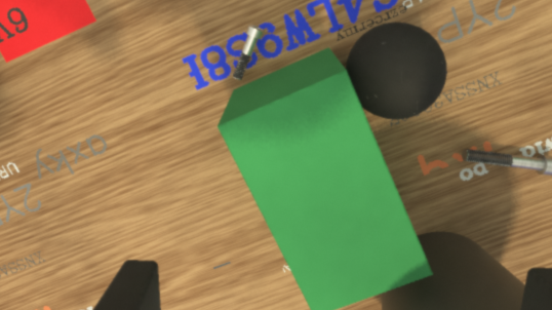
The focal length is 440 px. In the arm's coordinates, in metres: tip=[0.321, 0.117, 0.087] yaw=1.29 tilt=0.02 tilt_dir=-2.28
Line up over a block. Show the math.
Block: at (322, 183)
Where the gripper would land: (327, 223)
Offset right in the image ≈ -0.003 m
Offset up in the image ≈ 0.016 m
Image right, in the arm's axes = (cos(yaw), sin(yaw)) = (cos(1.29), sin(1.29)) = (0.277, 0.961)
Image up, in the arm's axes = (-sin(yaw), cos(yaw)) = (-0.961, 0.277)
Move = offset right * image right + offset up * image up = -0.003 * (0.277, 0.961) + 0.016 * (-0.961, 0.277) = (-0.016, 0.002) m
New position = tip + move = (0.321, 0.117) + (-0.016, 0.002) = (0.305, 0.119) m
Distance to move = sqrt((-0.016)^2 + 0.002^2) = 0.016 m
Lined up before moving (within 0.02 m)? 0.016 < 0.02, so yes
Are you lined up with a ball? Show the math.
Ball: at (397, 70)
Where the gripper would land: (327, 223)
Offset right in the image ≈ 0.025 m
Offset up in the image ≈ 0.054 m
Image right, in the arm's axes = (cos(yaw), sin(yaw)) = (cos(1.29), sin(1.29)) = (0.277, 0.961)
Image up, in the arm's axes = (-sin(yaw), cos(yaw)) = (-0.961, 0.277)
Move = offset right * image right + offset up * image up = 0.025 * (0.277, 0.961) + 0.054 * (-0.961, 0.277) = (-0.045, 0.039) m
New position = tip + move = (0.321, 0.117) + (-0.045, 0.039) = (0.276, 0.156) m
Distance to move = sqrt((-0.045)^2 + 0.039^2) = 0.060 m
Lined up (within 0.02 m)? 0.060 >= 0.02, so no
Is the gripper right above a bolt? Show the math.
Bolt: at (247, 50)
Where the gripper would land: (327, 223)
Offset right in the image ≈ -0.032 m
Offset up in the image ≈ 0.055 m
Image right, in the arm's axes = (cos(yaw), sin(yaw)) = (cos(1.29), sin(1.29)) = (0.277, 0.961)
Image up, in the arm's axes = (-sin(yaw), cos(yaw)) = (-0.961, 0.277)
Move = offset right * image right + offset up * image up = -0.032 * (0.277, 0.961) + 0.055 * (-0.961, 0.277) = (-0.062, -0.016) m
New position = tip + move = (0.321, 0.117) + (-0.062, -0.016) = (0.259, 0.101) m
Distance to move = sqrt((-0.062)^2 + (-0.016)^2) = 0.064 m
Lined up (within 0.02 m)? 0.064 >= 0.02, so no
